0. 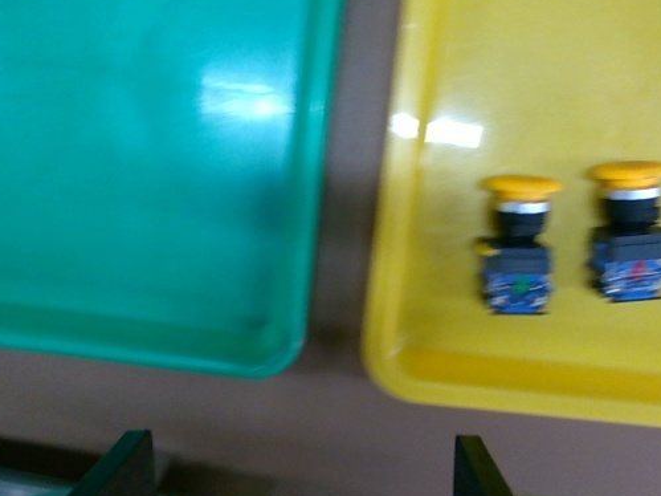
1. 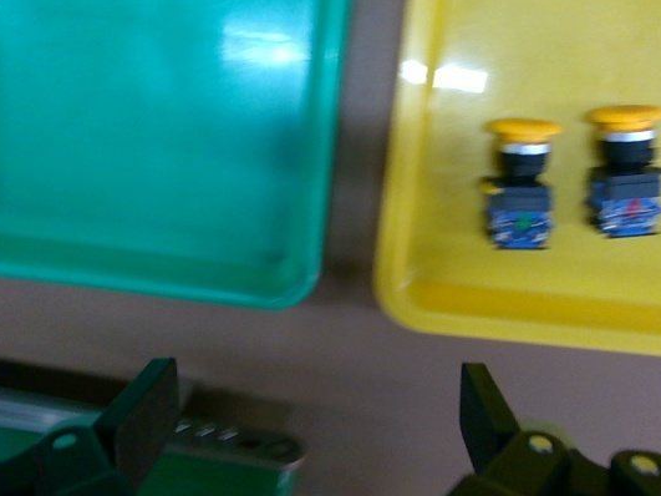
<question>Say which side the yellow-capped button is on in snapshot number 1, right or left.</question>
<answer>right</answer>
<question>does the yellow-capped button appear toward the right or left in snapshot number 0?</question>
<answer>right</answer>
